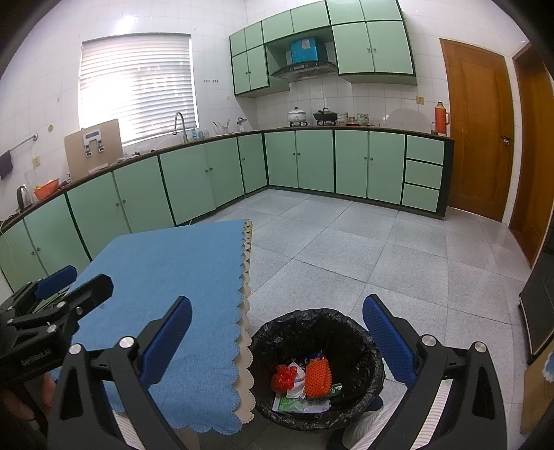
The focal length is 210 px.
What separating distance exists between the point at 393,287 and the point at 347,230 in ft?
2.271

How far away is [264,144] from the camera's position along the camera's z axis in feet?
8.273

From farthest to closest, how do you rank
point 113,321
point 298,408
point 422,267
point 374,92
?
point 374,92 > point 422,267 > point 298,408 > point 113,321

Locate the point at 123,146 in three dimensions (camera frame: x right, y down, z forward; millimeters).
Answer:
(-1593, -922, 1628)

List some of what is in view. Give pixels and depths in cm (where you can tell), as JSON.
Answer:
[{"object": "blue scalloped cloth", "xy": [173, 277], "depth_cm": 43.1}, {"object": "orange mesh ball", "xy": [318, 376]}, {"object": "red crumpled wrapper", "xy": [285, 377], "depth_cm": 52.0}]

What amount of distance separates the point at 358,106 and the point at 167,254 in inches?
101.07

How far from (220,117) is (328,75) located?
1.530 m

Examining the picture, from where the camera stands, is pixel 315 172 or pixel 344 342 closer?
pixel 344 342

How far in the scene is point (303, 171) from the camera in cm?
236.8

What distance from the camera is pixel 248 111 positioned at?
2.823 m

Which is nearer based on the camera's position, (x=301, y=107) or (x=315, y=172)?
(x=315, y=172)

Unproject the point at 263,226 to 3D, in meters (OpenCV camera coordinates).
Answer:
(-0.119, -0.074, 1.798)

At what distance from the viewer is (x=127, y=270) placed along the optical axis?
467mm

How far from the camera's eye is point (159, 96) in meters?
1.746

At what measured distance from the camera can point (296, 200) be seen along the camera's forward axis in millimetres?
2279

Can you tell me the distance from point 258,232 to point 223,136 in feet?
3.734

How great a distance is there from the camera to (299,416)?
0.432 meters

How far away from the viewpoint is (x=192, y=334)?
294mm
